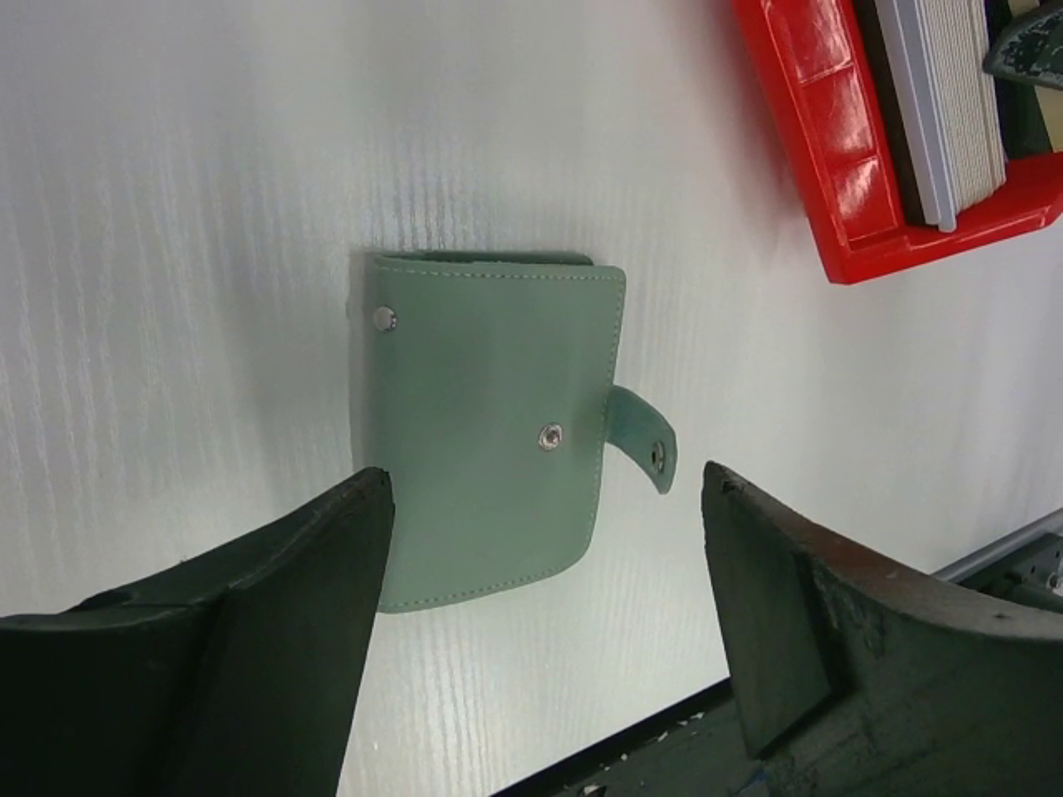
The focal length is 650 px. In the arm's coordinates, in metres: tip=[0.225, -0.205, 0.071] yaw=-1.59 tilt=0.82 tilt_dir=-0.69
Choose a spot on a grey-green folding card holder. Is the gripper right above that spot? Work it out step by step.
Grey-green folding card holder: pixel (495, 402)
Spot straight below the gripper: (459, 433)
Error right in the picture ~ 0.011 m
Error up in the picture ~ 0.007 m
Picture right, in the arm's axes = (cos(yaw), sin(yaw)) = (cos(-1.59), sin(-1.59)) = (-0.019, -1.000)
Picture up, in the arm's axes = (-sin(yaw), cos(yaw)) = (1.000, -0.019)
Move = error right * picture right + error up * picture up = 0.011 * (-0.019, -1.000) + 0.007 * (1.000, -0.019) = (0.007, -0.011) m
New position = tip + move = (0.225, -0.205) + (0.007, -0.011) = (0.232, -0.216) m
Distance to move = sqrt(0.007**2 + (-0.011)**2) = 0.013 m
Lined up (within 0.02 m)? 0.013 < 0.02, so yes
